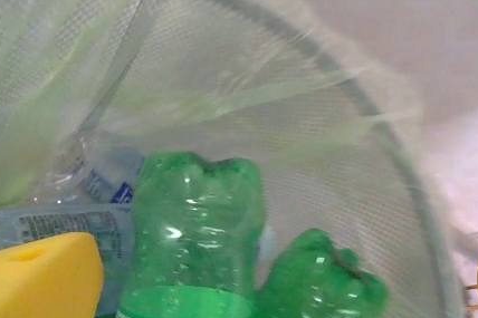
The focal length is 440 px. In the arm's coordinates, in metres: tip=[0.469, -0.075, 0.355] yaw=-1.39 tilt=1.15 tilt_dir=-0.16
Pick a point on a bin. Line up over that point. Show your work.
Bin: pixel (265, 35)
Going straight down, the gripper lands at: (126, 306)
Offset right in the picture ≈ 0.033 m
Offset up in the picture ≈ 0.128 m
Picture right, in the arm's axes = (cos(yaw), sin(yaw)) = (cos(-1.39), sin(-1.39)) = (0.180, -0.984)
Picture up, in the arm's axes = (-sin(yaw), cos(yaw)) = (0.984, 0.180)
Move = offset right × picture right + offset up × picture up = 0.033 × (0.180, -0.984) + 0.128 × (0.984, 0.180) = (0.132, -0.009) m
Target = tip + move = (0.469, -0.075) + (0.132, -0.009) = (0.601, -0.084) m
Length of the move = √(0.132² + (-0.009)²) = 0.132 m
Already lined up (within 0.02 m)? 0.132 ≥ 0.02, so no
